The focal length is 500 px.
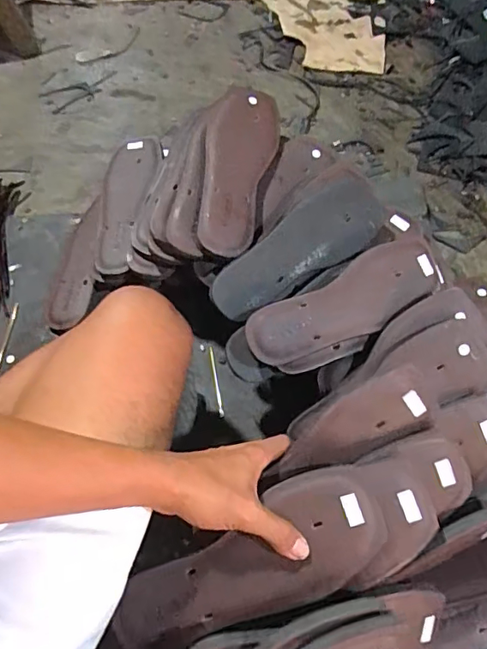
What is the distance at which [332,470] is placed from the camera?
43.8 centimetres

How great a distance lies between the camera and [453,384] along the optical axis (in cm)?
54.2

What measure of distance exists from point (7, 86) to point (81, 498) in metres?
0.973

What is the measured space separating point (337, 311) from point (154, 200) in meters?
0.291

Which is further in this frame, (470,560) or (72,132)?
(72,132)

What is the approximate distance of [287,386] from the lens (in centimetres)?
64.6

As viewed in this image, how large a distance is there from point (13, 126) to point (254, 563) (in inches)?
35.86

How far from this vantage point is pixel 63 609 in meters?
0.393

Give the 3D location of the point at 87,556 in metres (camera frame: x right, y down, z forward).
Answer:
(-0.124, 0.185, 0.409)

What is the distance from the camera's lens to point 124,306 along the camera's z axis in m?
0.481

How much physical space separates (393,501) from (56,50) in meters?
1.112

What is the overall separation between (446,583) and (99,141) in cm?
86.8

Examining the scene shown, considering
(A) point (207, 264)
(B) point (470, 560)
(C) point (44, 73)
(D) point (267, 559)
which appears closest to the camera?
(D) point (267, 559)

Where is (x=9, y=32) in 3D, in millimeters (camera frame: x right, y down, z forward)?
(-507, -633, 1067)

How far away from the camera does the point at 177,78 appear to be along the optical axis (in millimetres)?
990

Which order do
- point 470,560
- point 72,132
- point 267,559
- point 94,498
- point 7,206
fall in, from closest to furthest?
point 94,498 < point 267,559 < point 470,560 < point 7,206 < point 72,132

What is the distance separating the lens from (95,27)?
1.124 meters

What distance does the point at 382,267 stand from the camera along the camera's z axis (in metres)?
0.579

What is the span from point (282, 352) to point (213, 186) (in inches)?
8.95

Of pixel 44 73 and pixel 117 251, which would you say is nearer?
pixel 117 251

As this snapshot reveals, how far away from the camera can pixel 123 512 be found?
43.5 centimetres

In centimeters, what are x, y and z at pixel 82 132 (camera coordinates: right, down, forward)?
(-30.7, -36.7, 94.8)

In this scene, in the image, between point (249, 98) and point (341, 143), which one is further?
point (341, 143)
